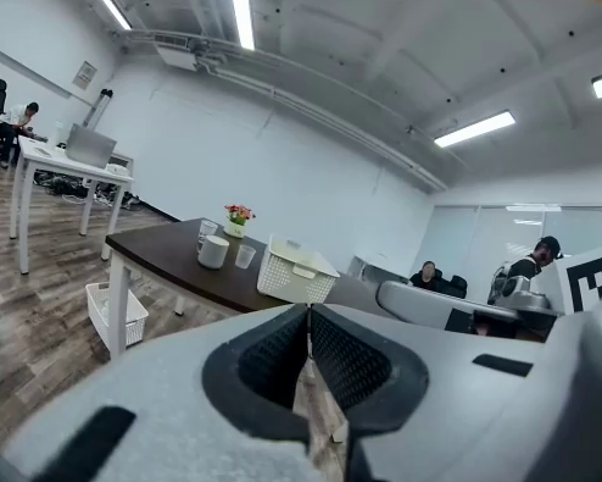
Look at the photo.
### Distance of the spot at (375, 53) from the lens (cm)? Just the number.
180.5

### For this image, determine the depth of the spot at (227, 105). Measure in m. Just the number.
2.776

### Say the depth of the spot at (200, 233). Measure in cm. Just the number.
73.4

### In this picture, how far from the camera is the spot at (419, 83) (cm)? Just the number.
199.0

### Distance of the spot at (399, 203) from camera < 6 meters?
yes

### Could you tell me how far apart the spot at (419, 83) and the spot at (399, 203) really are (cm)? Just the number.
231.3

